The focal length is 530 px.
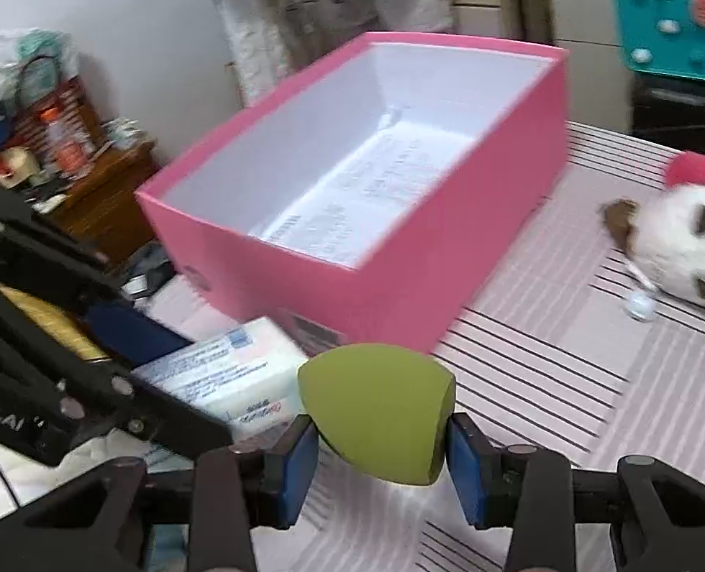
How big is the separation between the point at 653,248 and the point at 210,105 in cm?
158.2

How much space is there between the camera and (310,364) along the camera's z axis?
0.157m

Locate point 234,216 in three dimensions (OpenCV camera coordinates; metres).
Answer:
(-0.100, -0.059, 0.444)

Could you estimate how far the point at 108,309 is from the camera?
203 mm

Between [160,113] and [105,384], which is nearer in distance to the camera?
[105,384]

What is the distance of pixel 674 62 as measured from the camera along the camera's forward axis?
0.760 m

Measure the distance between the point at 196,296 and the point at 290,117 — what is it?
0.577 feet

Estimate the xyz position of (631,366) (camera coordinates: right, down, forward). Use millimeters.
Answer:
(170, 49, 295)

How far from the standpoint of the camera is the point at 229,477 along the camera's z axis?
90mm

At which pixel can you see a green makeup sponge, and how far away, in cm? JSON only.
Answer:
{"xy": [380, 412], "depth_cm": 13.9}

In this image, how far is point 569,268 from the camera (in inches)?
14.36

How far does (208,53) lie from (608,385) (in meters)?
1.611

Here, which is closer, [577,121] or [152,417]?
[152,417]

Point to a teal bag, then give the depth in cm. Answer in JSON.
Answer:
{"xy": [701, 20], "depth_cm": 65.2}

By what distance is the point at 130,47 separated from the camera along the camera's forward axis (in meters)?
1.366

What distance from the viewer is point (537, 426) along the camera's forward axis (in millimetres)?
286

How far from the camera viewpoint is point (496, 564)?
23.7 centimetres

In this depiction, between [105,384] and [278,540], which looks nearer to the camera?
[105,384]

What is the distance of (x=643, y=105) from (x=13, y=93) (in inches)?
54.14
